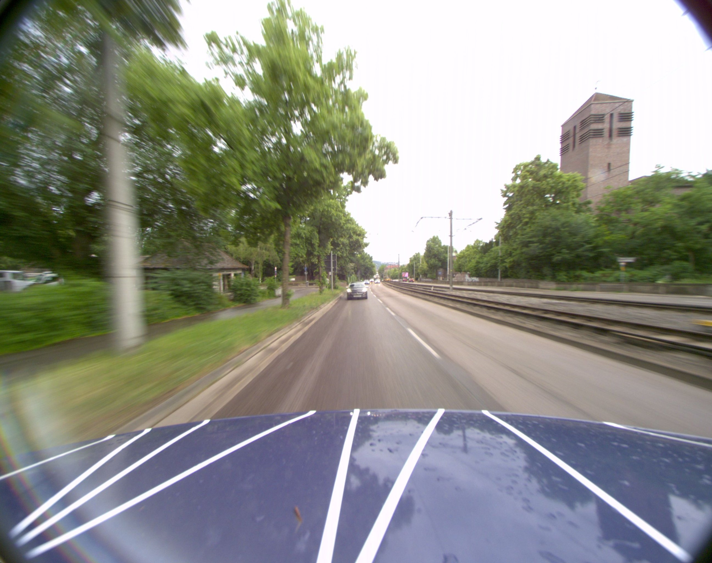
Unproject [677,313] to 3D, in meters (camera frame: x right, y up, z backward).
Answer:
(11.99, -1.09, -9.36)

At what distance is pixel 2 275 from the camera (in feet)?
67.3

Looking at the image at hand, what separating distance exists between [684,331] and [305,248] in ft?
61.9

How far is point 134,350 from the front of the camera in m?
4.61

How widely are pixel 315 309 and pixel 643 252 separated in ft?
111

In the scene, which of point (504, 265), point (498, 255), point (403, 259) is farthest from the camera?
point (403, 259)

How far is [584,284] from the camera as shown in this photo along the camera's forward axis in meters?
23.1

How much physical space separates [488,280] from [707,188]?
24058mm

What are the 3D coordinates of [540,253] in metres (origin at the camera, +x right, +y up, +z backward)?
(20.51, 3.44, -28.03)

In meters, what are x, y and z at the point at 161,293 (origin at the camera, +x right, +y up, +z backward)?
(-8.01, -0.38, -10.25)

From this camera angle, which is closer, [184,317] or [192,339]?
[192,339]

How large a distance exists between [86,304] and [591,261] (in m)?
44.0

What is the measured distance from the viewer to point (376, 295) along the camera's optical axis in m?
26.7

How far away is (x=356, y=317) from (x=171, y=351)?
7529 mm

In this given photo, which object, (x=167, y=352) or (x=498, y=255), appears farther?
(x=498, y=255)

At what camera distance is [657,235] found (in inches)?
981

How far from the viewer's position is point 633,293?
1933 centimetres

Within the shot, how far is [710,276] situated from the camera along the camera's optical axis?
23.5 metres

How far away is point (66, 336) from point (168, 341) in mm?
2929

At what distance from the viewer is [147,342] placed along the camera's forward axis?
5483 mm

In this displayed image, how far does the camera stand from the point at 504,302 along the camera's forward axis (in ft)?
49.2

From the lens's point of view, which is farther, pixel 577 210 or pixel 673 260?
pixel 577 210

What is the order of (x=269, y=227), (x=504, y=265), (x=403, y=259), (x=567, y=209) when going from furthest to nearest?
(x=403, y=259)
(x=504, y=265)
(x=567, y=209)
(x=269, y=227)
